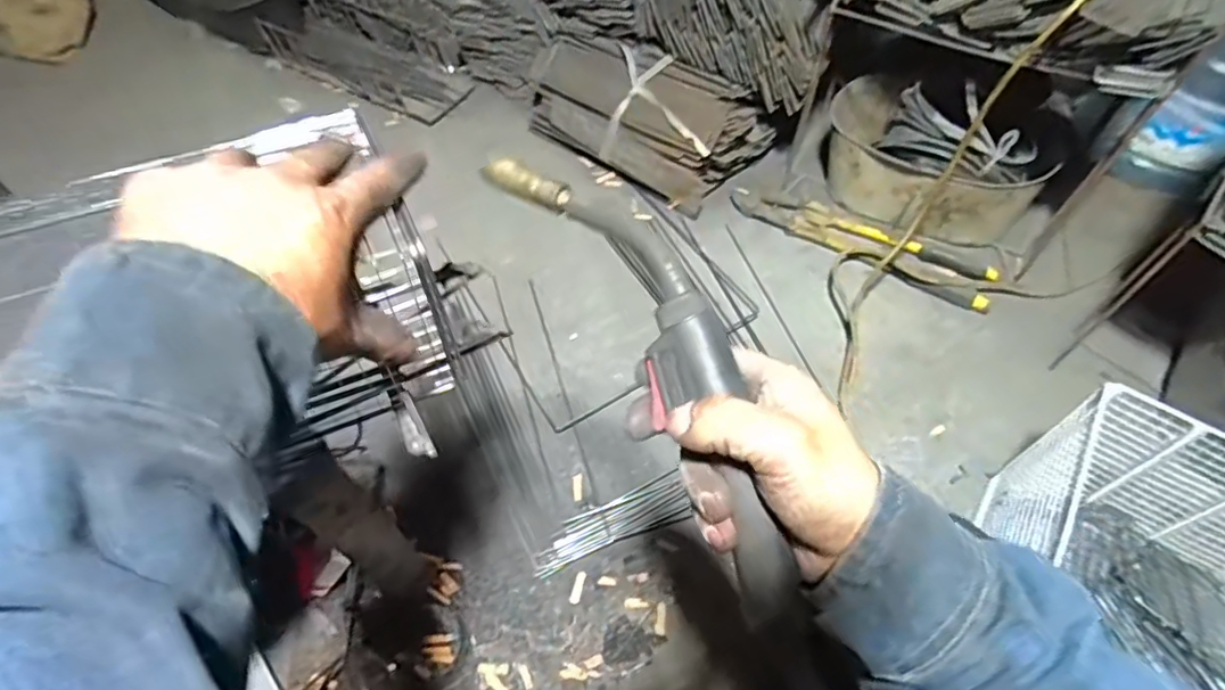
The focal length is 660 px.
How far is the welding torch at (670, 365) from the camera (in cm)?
31.6
